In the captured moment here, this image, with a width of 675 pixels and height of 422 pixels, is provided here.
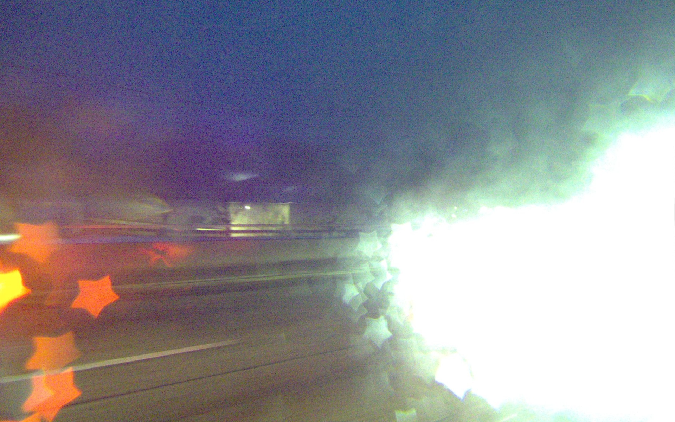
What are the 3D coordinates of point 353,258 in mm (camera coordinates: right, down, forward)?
(335, 1107, 8859)

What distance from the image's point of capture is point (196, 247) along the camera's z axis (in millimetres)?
7071

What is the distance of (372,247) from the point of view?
9224mm

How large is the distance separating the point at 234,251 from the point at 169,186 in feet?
109

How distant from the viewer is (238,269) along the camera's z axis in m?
7.44

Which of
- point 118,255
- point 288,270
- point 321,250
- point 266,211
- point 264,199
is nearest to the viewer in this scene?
point 118,255

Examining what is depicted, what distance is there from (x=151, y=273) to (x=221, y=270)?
4.21 feet

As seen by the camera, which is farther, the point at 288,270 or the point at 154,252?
the point at 288,270

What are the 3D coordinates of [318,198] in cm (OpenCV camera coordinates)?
(-261, -180, 4227)

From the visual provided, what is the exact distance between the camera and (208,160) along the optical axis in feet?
120

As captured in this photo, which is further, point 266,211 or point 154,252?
point 266,211

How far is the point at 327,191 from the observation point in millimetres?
42862

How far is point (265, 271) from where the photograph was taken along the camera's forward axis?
762 cm

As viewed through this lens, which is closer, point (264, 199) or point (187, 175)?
point (187, 175)

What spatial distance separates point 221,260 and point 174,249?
0.94 meters

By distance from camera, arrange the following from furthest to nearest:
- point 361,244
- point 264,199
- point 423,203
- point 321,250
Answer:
point 264,199 → point 423,203 → point 361,244 → point 321,250

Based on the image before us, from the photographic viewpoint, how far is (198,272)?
7.00 meters

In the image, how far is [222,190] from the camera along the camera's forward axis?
37.3 m

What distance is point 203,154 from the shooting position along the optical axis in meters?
36.2

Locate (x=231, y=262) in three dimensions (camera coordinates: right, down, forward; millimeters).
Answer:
(-2310, 1012, 7386)

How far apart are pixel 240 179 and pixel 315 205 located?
22759 millimetres

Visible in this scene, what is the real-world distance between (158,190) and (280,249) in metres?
33.4

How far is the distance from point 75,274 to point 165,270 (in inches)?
55.2
